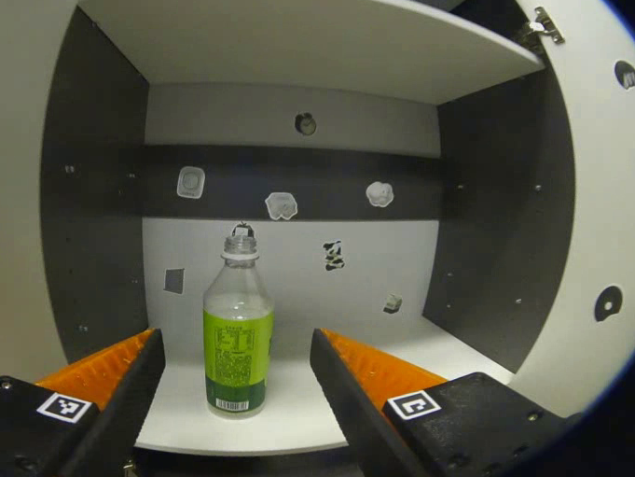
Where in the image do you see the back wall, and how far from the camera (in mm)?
(284, 205), 455 mm

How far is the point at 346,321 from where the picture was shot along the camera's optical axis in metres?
0.54

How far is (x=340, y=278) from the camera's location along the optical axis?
20.12 inches

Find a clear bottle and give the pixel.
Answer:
[238, 331]

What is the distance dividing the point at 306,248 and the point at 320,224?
4.9 centimetres

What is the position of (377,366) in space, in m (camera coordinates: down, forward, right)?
(0.065, 0.123, 0.031)

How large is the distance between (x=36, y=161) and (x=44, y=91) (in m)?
0.05

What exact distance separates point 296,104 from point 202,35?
8.33 inches

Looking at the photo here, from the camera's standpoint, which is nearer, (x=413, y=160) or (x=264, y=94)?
(x=264, y=94)

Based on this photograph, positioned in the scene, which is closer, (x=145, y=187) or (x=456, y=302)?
(x=145, y=187)

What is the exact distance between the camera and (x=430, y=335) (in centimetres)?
50.0

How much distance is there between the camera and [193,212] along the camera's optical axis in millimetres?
418

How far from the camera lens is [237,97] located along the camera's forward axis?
0.40 m

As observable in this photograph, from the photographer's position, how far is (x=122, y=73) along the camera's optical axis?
0.812ft

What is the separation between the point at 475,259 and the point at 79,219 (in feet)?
1.75

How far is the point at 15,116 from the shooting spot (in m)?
0.08

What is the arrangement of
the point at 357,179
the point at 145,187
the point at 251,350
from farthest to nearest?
the point at 357,179 → the point at 145,187 → the point at 251,350

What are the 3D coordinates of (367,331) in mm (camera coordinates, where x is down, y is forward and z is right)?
(196, 531, 102)

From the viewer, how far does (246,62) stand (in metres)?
0.32
